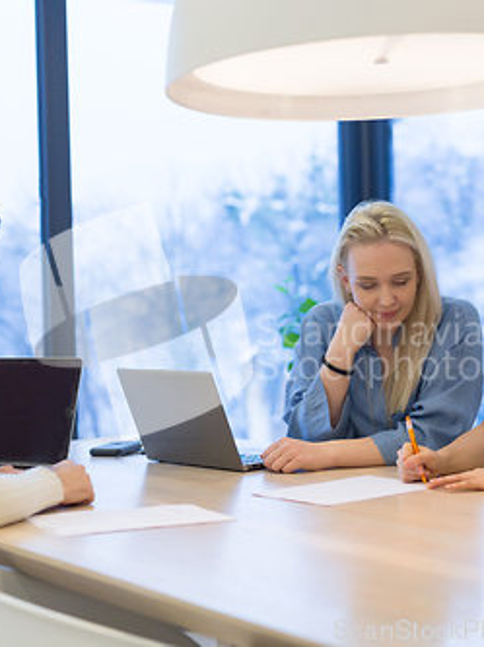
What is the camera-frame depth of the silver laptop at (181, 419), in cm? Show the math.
Opposite edges: (117, 370), (263, 467)
Actual size across the line of sight ≈ 41.9 cm
Size in pixels = √((263 - 117)² + (467 - 370)²) = 175 px
Focal length ≈ 850 px
Depth = focal length · actual size / size in pixels = 850 · 41.9 / 175 = 203.5 cm
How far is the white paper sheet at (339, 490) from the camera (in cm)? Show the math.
Opposite edges: (253, 494), (424, 487)
Actual size across the line of sight ≈ 34.5 cm
Size in pixels = √((424 - 253)² + (494 - 487)²) = 171 px
Depth = focal length · actual size / size in pixels = 850 · 34.5 / 171 = 171.5 cm
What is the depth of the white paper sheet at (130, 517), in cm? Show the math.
Opposite edges: (35, 526), (220, 513)
Actual size across the line of sight ≈ 32.4 cm
Size in pixels = √((220 - 35)² + (526 - 513)²) = 185 px
Depth = focal length · actual size / size in pixels = 850 · 32.4 / 185 = 148.9 cm
